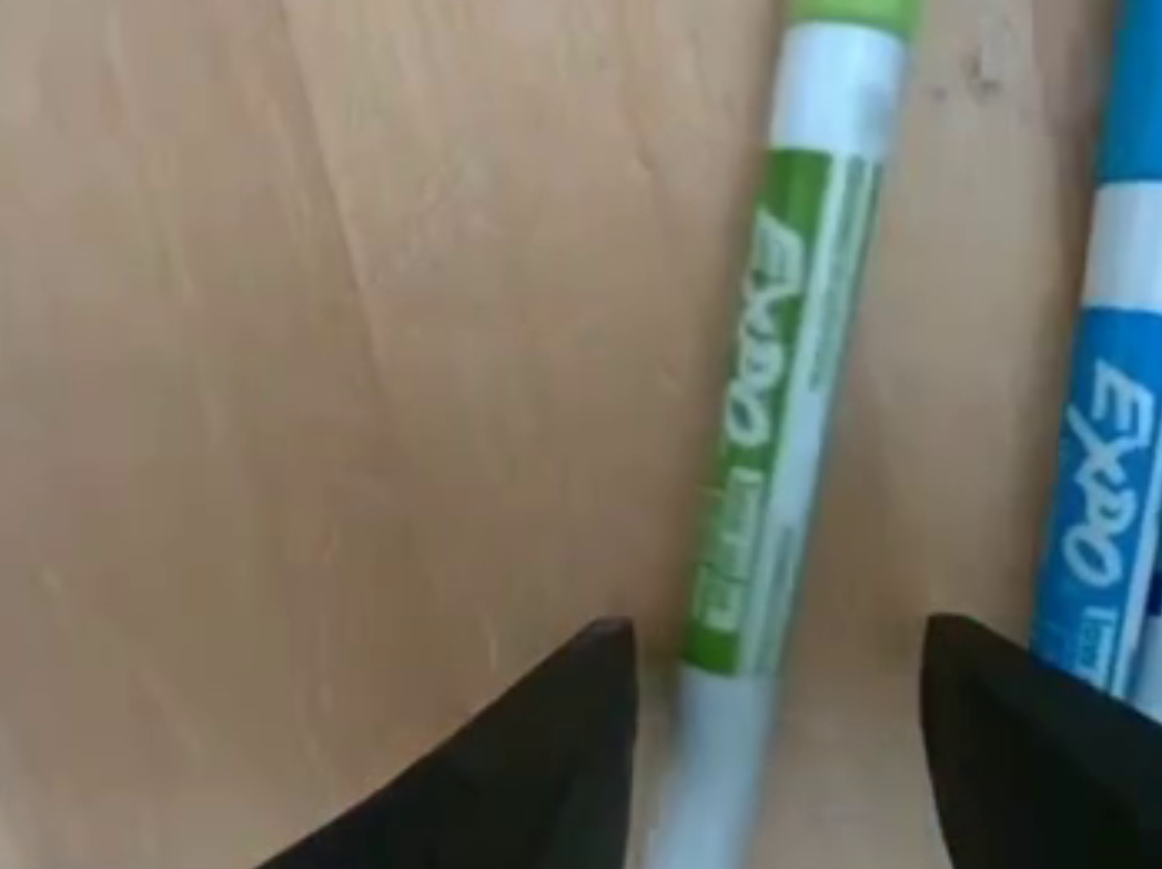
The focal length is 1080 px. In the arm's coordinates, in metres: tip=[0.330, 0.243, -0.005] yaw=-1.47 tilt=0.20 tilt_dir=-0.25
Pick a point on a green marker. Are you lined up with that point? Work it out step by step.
Green marker: pixel (767, 371)
Where the gripper would land: (769, 661)
Error right in the picture ≈ -0.002 m
Error up in the picture ≈ 0.029 m
Picture right, in the arm's axes = (cos(yaw), sin(yaw)) = (cos(-1.47), sin(-1.47)) = (0.101, -0.995)
Picture up, in the arm's axes = (-sin(yaw), cos(yaw)) = (0.995, 0.101)
Move = error right × picture right + error up × picture up = -0.002 × (0.101, -0.995) + 0.029 × (0.995, 0.101) = (0.029, 0.005) m
Target = tip + move = (0.330, 0.243) + (0.029, 0.005) = (0.359, 0.248) m
Length of the move = √(0.029² + 0.005²) = 0.029 m
Lined up (within 0.02 m)? 0.029 ≥ 0.02, so no
